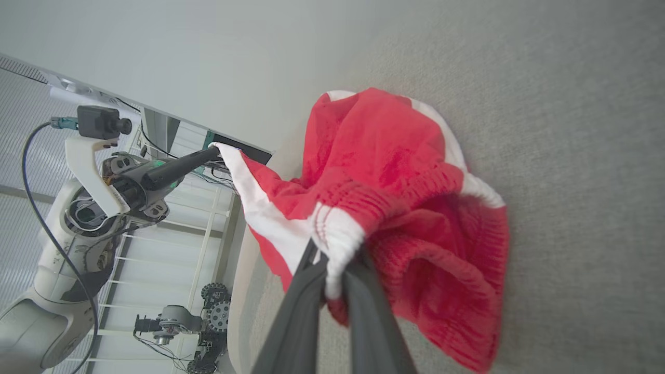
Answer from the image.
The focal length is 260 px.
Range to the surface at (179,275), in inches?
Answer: I'd say 79.5 inches.
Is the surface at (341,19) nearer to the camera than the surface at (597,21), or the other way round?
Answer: The surface at (597,21) is nearer the lens.
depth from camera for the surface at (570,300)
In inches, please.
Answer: The camera is 3.7 inches from the surface at (570,300).
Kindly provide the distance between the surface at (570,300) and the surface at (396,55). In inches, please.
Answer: Roughly 10.2 inches in a straight line.
